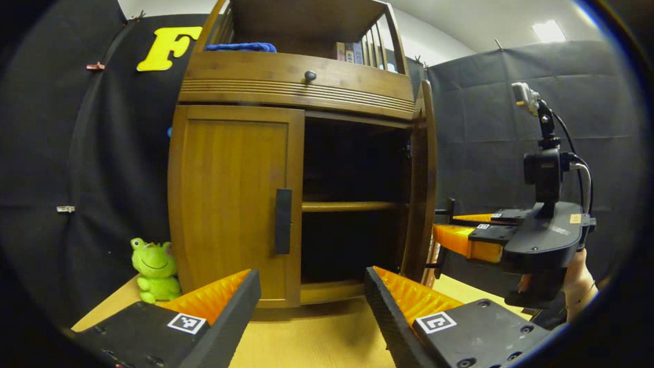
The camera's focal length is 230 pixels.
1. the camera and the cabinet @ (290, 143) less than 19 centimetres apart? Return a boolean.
false
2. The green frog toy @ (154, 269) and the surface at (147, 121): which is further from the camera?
the surface at (147, 121)
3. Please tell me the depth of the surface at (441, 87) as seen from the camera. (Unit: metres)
1.201 metres
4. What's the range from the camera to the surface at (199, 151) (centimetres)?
38.7 centimetres
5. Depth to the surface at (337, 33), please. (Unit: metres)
0.761 metres
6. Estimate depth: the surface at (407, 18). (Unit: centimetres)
143.3 centimetres
